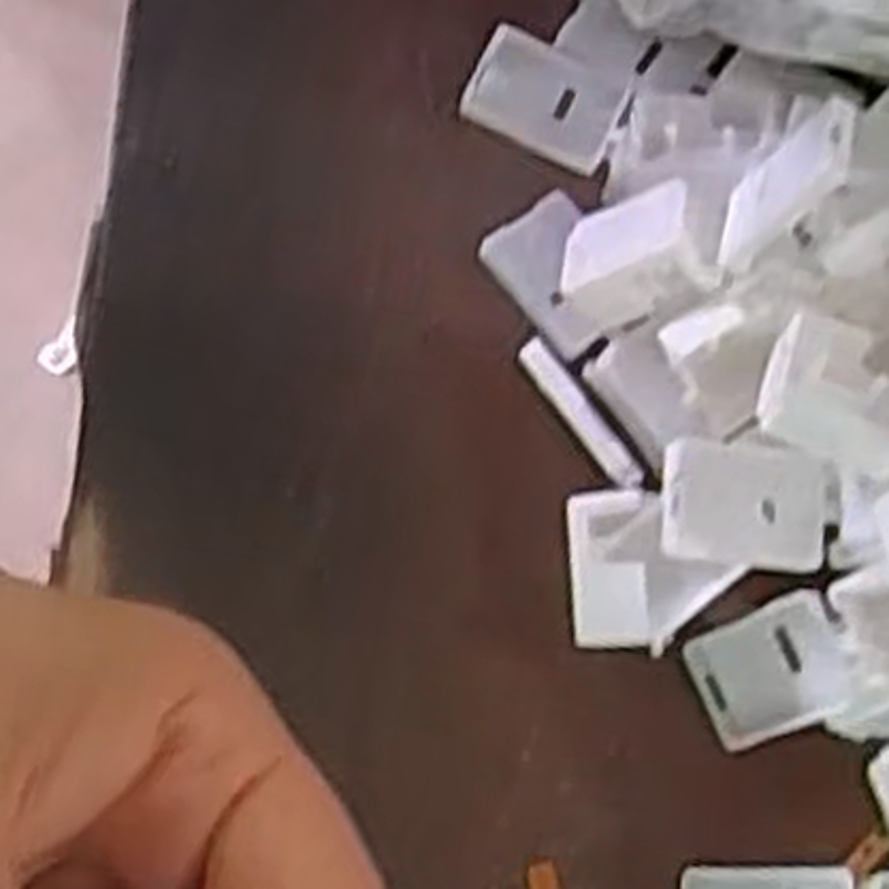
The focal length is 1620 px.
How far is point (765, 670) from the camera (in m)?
0.268
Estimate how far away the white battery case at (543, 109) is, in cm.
29.5
